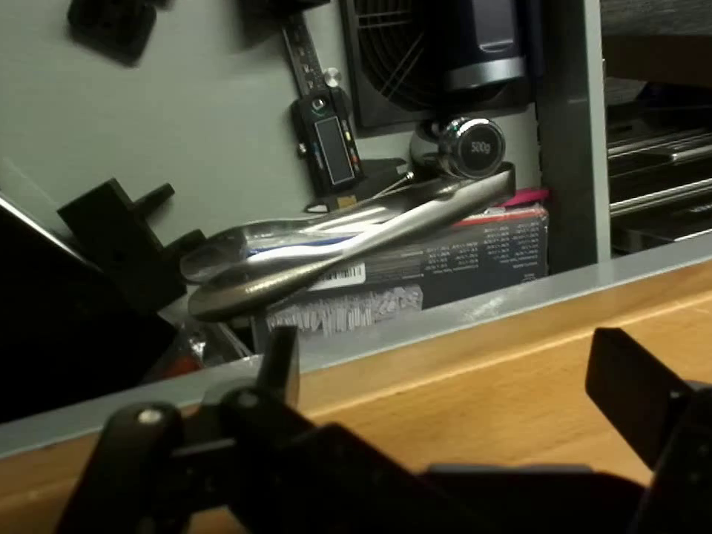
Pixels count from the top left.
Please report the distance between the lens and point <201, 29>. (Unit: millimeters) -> Approximately 314 millimeters.
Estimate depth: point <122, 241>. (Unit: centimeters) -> Depth: 30.0 centimeters.
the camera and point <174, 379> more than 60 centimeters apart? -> no
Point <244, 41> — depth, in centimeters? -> That's 32.1 centimeters.
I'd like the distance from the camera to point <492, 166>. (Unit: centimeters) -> The depth is 31.9 centimeters.
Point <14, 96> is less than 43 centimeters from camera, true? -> yes
